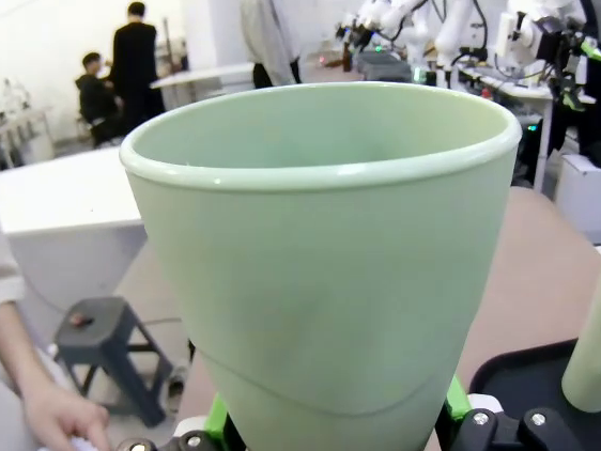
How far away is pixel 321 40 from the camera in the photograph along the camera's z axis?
442.7 cm

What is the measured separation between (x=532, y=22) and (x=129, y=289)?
2.05 metres

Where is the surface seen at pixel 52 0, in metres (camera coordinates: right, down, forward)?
(-3.026, -2.742, 3.470)

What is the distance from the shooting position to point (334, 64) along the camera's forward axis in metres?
2.34

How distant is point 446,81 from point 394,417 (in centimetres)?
203.8

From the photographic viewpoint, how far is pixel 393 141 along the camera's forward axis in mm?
109

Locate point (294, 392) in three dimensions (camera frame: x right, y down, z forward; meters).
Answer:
(-0.001, 0.031, 0.067)

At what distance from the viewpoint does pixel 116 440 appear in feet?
3.80

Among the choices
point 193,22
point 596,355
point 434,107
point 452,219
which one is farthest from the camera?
point 193,22

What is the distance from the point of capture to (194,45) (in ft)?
10.30

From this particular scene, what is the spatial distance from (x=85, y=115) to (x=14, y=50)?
85.20 inches

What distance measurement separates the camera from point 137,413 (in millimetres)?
1196

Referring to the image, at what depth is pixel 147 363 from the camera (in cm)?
146.6

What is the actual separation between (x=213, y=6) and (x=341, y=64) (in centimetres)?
154.3

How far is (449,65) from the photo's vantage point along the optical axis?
1.74 metres

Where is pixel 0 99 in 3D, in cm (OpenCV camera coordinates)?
(-395.6, -167.2, 384.1)

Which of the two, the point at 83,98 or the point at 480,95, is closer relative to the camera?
the point at 480,95

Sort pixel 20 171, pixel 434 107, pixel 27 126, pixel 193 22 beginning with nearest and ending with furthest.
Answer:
pixel 434 107 < pixel 20 171 < pixel 193 22 < pixel 27 126

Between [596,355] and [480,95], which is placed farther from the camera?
[480,95]

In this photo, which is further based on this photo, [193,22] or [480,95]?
[193,22]

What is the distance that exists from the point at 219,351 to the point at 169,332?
1756mm

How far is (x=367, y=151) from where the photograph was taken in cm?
11.4

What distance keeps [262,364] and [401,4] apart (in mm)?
2011
